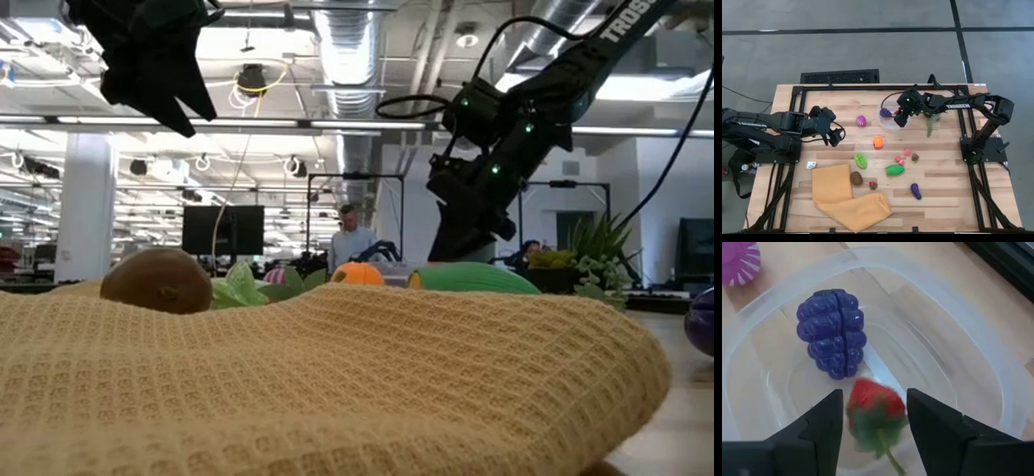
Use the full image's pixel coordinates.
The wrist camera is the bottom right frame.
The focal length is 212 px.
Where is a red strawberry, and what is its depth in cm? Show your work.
Pixel: (870, 412)
Edges: (849, 424), (903, 427)
Span in pixels = sqrt((903 - 849)**2 + (427 - 424)**2) = 54 px
Real span ~ 2.8 cm
Depth = focal length * real span / span in pixels = 212 * 2.8 / 54 = 11.0 cm
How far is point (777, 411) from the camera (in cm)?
17.1
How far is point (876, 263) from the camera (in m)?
0.209
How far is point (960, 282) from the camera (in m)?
0.195
